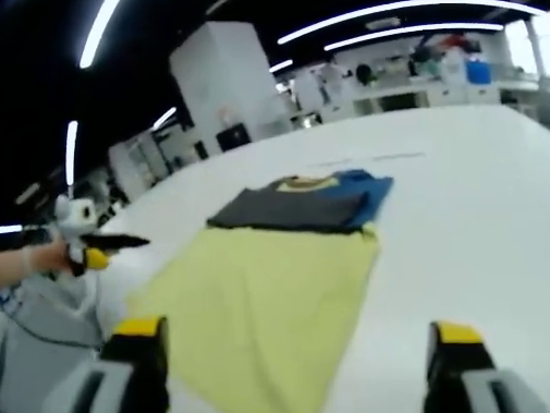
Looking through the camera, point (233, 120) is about 2.841 meters away.
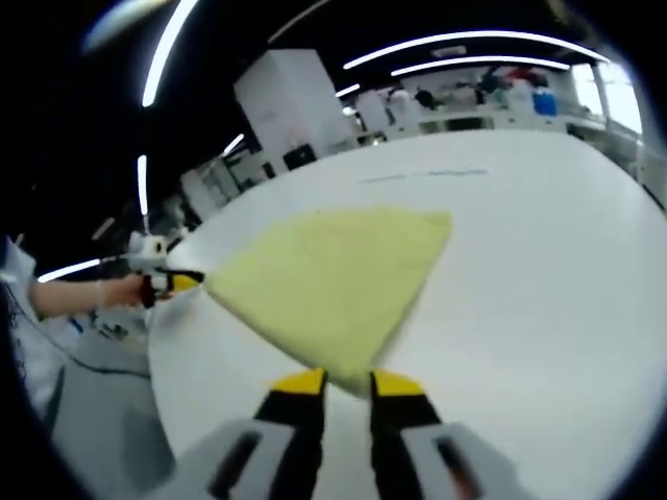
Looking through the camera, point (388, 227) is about 0.261 meters away.
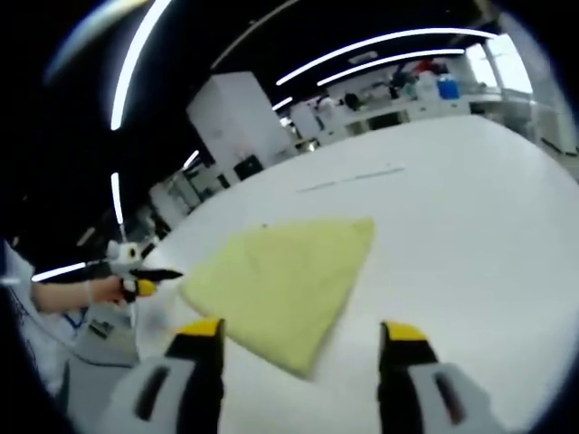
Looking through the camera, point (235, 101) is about 2.315 meters away.
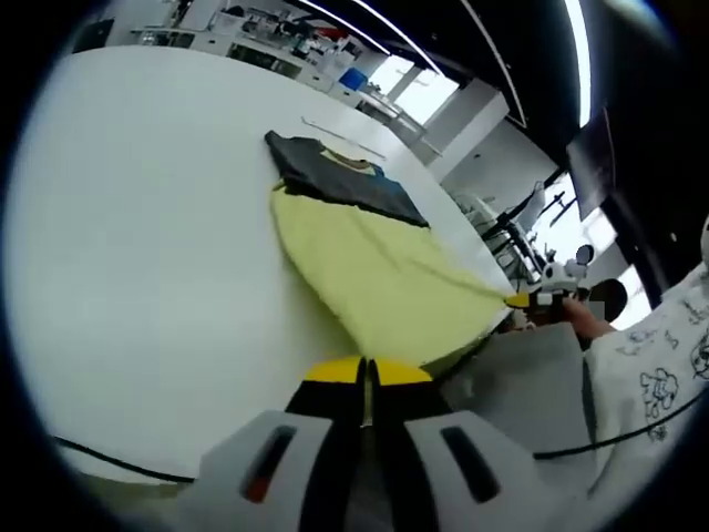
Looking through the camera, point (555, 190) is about 3.563 meters away.
